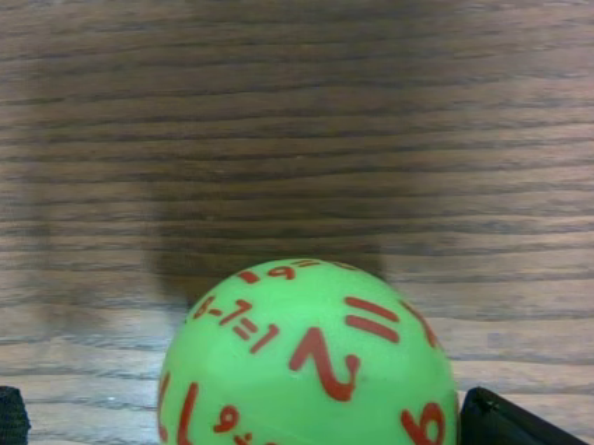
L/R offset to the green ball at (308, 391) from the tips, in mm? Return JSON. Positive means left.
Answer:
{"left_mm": -14}
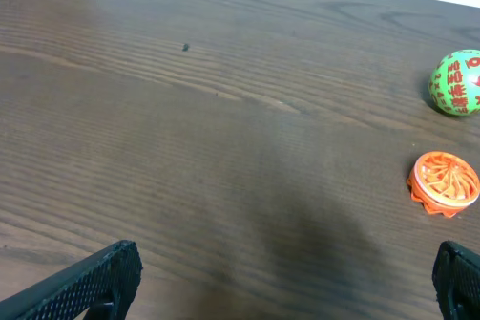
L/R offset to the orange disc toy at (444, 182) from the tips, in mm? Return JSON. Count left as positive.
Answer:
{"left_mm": -128}
